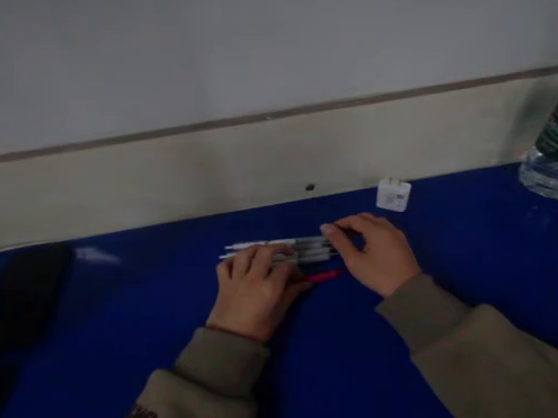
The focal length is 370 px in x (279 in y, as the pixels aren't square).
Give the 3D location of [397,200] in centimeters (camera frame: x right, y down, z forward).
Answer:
(15.8, -1.6, 49.3)

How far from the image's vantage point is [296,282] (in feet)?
1.385

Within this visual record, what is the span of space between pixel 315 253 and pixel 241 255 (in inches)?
3.83

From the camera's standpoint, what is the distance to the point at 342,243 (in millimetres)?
398

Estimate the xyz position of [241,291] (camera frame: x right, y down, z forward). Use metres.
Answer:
(-0.036, 0.106, 0.381)

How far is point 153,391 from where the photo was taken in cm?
32.4

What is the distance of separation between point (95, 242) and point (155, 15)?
41.8 cm

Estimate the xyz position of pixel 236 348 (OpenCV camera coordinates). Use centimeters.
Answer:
(-3.7, 16.0, 34.7)

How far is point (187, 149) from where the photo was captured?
1.513 ft

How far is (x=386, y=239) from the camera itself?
378 mm

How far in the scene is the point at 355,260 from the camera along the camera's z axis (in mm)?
386

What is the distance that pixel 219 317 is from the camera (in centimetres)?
38.0

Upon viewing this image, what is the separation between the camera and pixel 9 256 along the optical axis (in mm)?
553

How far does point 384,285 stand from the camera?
1.177 feet

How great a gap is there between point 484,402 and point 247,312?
20.1cm
